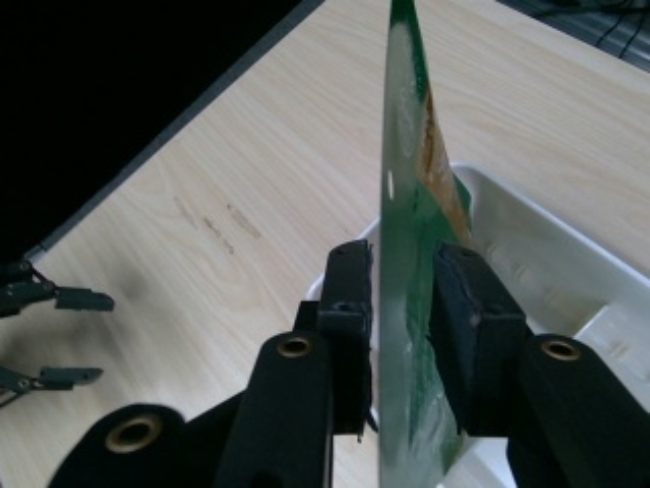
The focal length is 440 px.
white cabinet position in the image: Not in this picture.
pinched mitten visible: No.
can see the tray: Yes.
